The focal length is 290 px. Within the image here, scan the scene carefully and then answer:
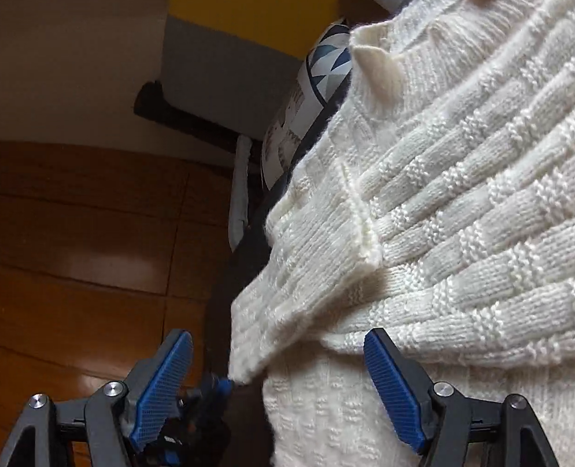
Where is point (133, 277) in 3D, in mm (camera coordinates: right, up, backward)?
(-675, -184, -1112)

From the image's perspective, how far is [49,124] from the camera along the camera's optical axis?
105.5cm

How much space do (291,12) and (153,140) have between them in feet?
3.44

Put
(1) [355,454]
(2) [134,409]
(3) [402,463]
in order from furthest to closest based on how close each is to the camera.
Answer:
(1) [355,454]
(3) [402,463]
(2) [134,409]

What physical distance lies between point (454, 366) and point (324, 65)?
0.58 m

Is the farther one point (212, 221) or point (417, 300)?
point (212, 221)

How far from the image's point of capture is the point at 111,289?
41.19 inches

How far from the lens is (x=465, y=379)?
88 mm

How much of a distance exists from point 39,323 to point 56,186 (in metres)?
0.71

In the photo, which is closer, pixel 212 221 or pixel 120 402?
pixel 120 402

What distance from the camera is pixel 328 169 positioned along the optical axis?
21.6 cm

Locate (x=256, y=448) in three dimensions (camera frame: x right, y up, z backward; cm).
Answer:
(-3.6, -26.9, -28.3)

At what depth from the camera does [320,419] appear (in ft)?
0.53

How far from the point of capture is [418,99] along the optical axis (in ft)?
0.46

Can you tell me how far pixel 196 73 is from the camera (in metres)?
0.77

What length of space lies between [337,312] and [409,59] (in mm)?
169

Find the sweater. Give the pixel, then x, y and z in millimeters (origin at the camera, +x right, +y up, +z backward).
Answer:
(468,207), at (73, 12, -97)

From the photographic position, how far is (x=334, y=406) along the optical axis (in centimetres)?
15.5

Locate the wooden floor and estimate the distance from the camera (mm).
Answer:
[52, 253], 983 mm
